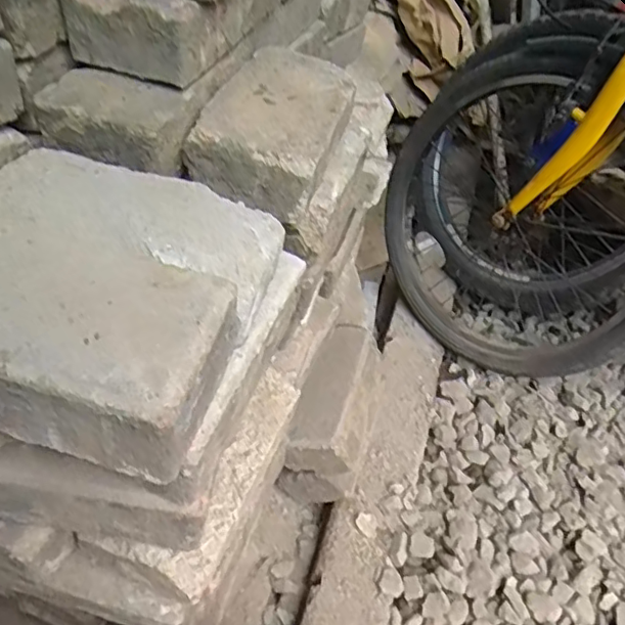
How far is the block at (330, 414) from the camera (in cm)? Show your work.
Edge pixels: (355, 326), (310, 502)
Actual size: about 25.6 cm
Size in the image = sqrt((355 - 310)^2 + (502 - 326)^2) = 182 px
Focal length: about 570 px
Depth = focal length * actual size / size in the image = 570 * 25.6 / 182 = 80.2 cm
